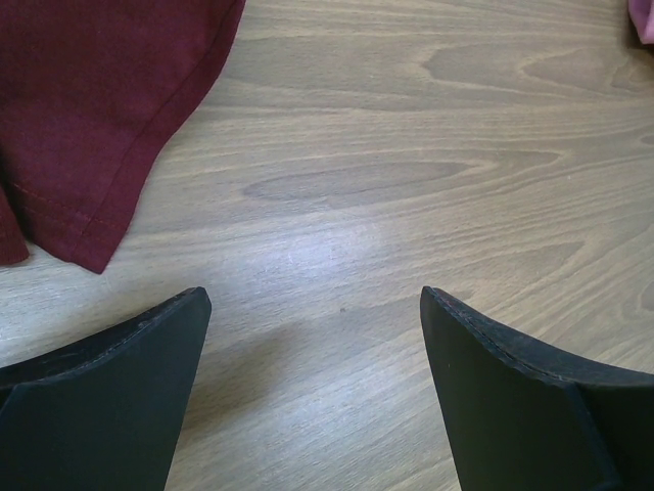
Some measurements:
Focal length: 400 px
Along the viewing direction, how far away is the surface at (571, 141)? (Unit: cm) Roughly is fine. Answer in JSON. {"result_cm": 33}
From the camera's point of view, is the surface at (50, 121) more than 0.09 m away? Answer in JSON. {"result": true}
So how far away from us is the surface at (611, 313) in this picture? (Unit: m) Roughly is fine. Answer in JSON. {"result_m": 0.32}
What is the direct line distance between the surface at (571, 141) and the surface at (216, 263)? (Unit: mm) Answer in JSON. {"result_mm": 309}
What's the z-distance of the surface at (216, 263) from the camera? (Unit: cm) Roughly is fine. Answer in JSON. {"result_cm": 18}
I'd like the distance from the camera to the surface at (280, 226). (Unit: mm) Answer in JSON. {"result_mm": 196}
